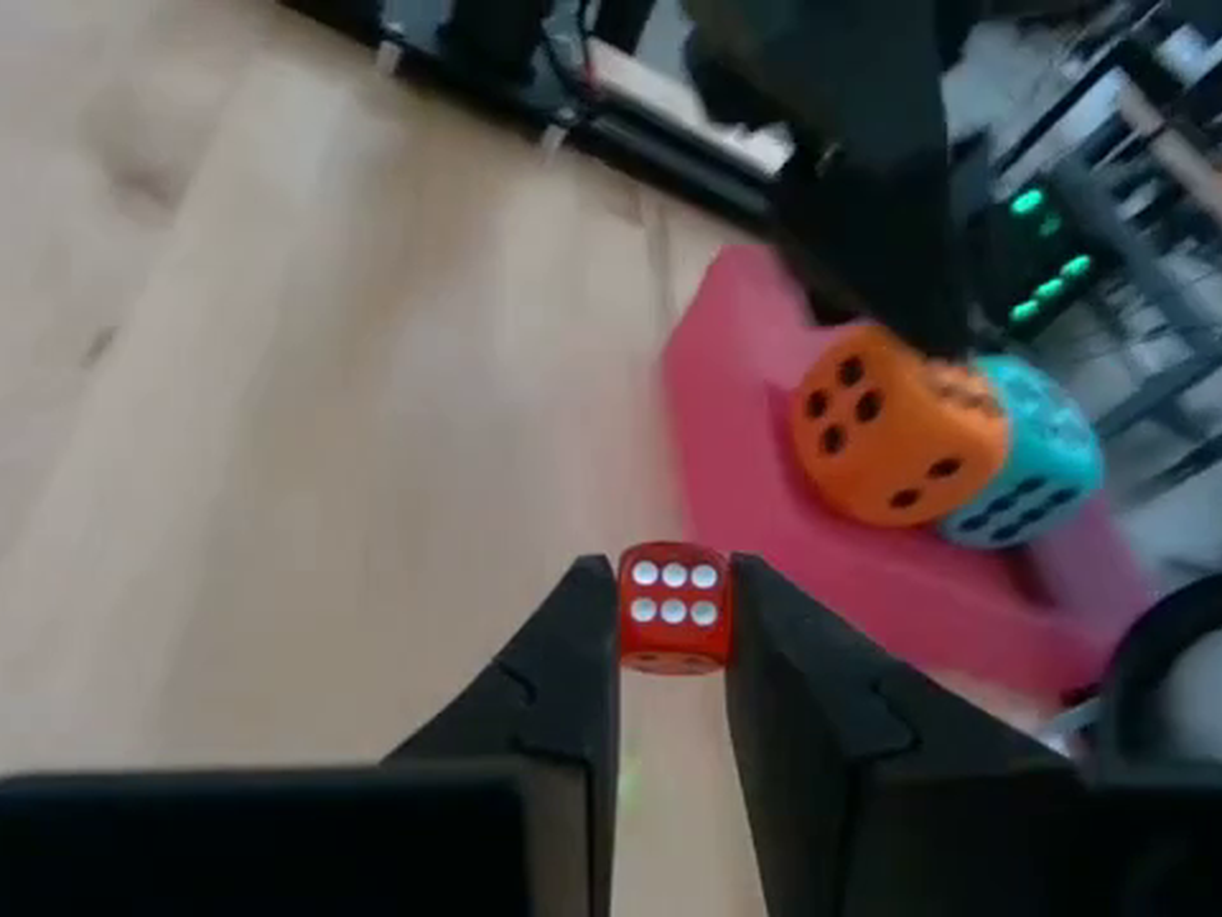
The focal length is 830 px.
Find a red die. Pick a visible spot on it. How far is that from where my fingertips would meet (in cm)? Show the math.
Where the fingertips would meet: pixel (678, 593), depth ≈ 10.9 cm
Red die: pixel (670, 571), depth ≈ 9.9 cm
Ahead = object depth - fingertip depth = 9.9 - 10.9 = -1.0 cm
Right of the fingertips ≈ -0.2 cm
Down from the fingertips ≈ -0.4 cm
Distance = sqrt(ahead^2 + right^2 + down^2) = sqrt((-1.0)^2 + (-0.2)^2 + (-0.4)^2) = 1.1 cm
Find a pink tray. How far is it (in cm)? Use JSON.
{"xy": [1011, 615], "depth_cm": 34.9}
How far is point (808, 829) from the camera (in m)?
0.07
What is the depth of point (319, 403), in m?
0.31
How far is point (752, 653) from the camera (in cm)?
8.6
